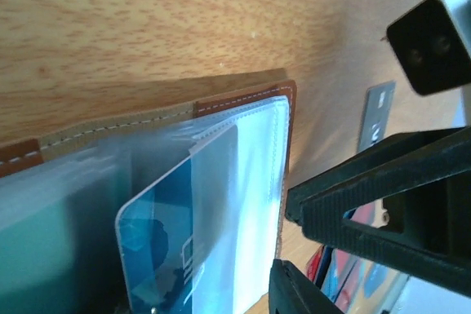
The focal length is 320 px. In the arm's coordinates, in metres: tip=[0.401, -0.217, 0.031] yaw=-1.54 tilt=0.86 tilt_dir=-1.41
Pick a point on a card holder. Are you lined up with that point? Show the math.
Card holder: at (37, 202)
Spot straight below the gripper: (200, 268)
Offset right in the picture ~ -0.038 m
Offset up in the picture ~ 0.033 m
Picture right, in the arm's axes = (cos(yaw), sin(yaw)) = (cos(-1.54), sin(-1.54)) = (0.031, -1.000)
Picture up, in the arm's axes = (-sin(yaw), cos(yaw)) = (1.000, 0.031)
Move = offset right * picture right + offset up * picture up = -0.038 * (0.031, -1.000) + 0.033 * (1.000, 0.031) = (0.032, 0.039) m
New position = tip + move = (0.401, -0.217) + (0.032, 0.039) = (0.433, -0.178) m
Distance to move = sqrt(0.032**2 + 0.039**2) = 0.050 m
Lined up (within 0.02 m)? 0.050 >= 0.02, so no
